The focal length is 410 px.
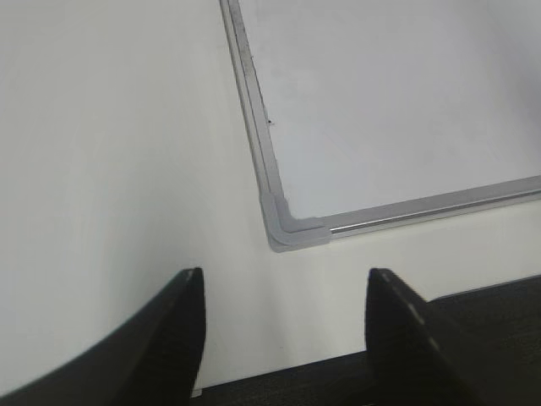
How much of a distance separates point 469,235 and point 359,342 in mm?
126

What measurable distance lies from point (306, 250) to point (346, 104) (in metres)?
0.145

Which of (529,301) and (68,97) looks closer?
(529,301)

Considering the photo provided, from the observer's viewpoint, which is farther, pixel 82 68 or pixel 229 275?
pixel 82 68

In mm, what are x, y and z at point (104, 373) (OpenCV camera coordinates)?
(-28, 31, 70)

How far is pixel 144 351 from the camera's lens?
77mm

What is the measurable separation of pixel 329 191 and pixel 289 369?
14.3cm

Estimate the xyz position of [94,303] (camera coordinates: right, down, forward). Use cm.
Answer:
(-13.7, 8.8, 32.4)

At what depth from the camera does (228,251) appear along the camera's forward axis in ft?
1.110

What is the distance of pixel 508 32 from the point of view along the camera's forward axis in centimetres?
41.7

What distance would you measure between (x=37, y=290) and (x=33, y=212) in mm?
68

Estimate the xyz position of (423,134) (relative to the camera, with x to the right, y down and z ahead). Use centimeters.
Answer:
(13.7, -5.0, 37.4)

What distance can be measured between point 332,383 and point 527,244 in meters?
0.191

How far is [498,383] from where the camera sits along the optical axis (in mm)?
66

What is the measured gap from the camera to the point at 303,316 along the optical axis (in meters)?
0.317

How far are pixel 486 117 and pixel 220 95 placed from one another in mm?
246

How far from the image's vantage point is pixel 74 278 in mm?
332

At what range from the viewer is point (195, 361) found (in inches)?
4.31

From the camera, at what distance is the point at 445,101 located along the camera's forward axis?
38.7cm

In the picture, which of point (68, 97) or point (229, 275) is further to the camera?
point (68, 97)

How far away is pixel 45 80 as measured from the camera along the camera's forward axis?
16.15 inches
